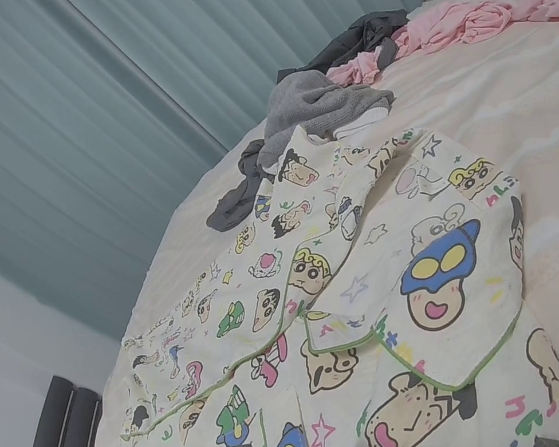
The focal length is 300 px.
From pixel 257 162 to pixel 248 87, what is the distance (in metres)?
1.157

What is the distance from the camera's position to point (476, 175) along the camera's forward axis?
0.181 meters

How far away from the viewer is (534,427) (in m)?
0.062

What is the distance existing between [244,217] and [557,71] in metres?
0.495

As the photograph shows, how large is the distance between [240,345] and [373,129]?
1.011 feet

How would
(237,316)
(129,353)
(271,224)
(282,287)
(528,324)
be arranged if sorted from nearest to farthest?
(528,324) → (282,287) → (237,316) → (271,224) → (129,353)

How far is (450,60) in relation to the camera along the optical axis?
39.9 centimetres

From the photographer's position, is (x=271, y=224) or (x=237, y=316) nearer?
(x=237, y=316)

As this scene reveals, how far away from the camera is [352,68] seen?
0.569m

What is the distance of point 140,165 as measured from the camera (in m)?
1.693

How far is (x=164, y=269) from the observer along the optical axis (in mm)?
854

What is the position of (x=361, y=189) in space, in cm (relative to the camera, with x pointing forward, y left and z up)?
(27.1, -7.3, 3.3)

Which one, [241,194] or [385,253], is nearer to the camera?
[385,253]

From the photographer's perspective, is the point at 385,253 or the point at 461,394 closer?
the point at 461,394

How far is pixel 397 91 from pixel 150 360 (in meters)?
0.587

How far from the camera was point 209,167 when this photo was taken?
172.0cm

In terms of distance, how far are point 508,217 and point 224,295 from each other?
0.332 meters

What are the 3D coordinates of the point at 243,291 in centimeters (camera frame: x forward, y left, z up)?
(35.4, 4.4, -7.7)

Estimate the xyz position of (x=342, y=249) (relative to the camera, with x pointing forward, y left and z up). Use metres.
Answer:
(0.251, -0.053, -0.021)

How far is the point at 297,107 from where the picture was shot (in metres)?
0.471

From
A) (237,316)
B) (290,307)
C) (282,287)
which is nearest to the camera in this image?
(290,307)

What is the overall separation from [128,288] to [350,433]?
2.243 metres

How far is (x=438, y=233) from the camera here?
17.7 cm
